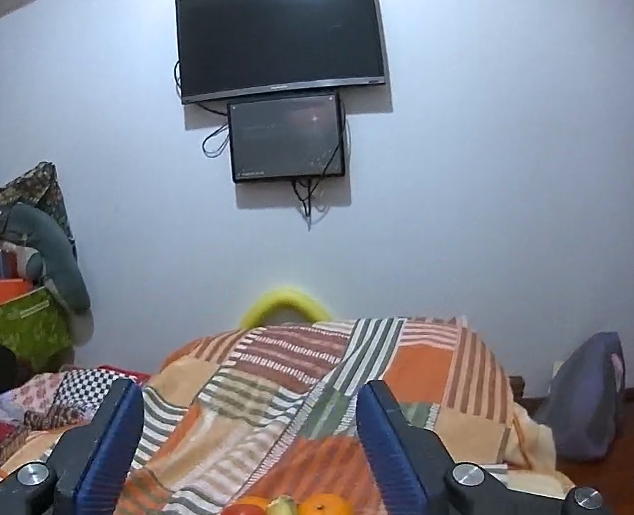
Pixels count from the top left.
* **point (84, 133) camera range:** 5 feet
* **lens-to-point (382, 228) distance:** 5 feet
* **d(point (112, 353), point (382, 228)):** 4 feet
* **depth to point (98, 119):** 5 feet
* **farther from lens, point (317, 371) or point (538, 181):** Point (538, 181)
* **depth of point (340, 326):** 3 feet
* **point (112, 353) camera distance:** 6 feet
